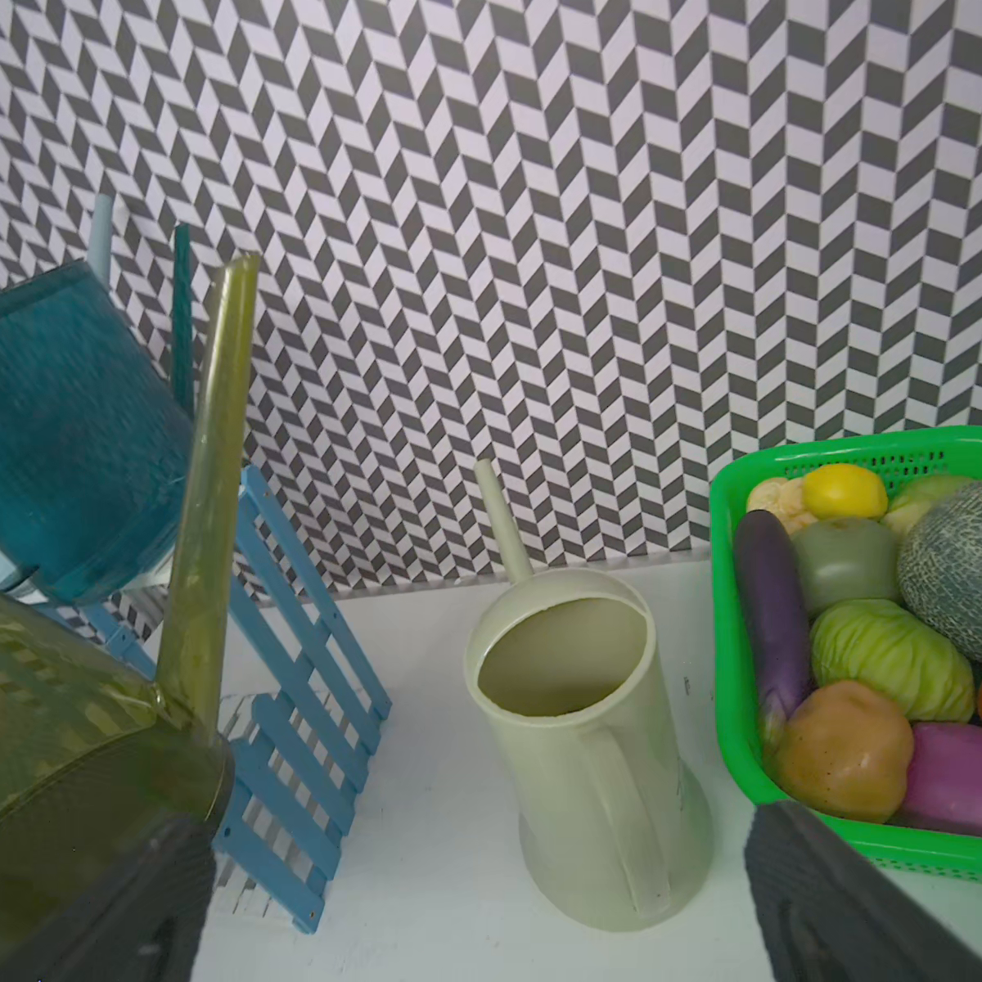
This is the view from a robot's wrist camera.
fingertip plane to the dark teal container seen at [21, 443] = 10.8 inches
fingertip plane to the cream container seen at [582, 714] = 5.7 inches
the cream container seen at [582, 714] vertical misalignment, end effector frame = down: 4.9 inches
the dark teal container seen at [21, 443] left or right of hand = left
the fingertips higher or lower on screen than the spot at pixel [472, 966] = higher
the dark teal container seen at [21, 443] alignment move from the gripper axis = left: 10.8 inches; down: 1.5 inches
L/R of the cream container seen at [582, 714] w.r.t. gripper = right
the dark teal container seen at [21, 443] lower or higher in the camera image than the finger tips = higher
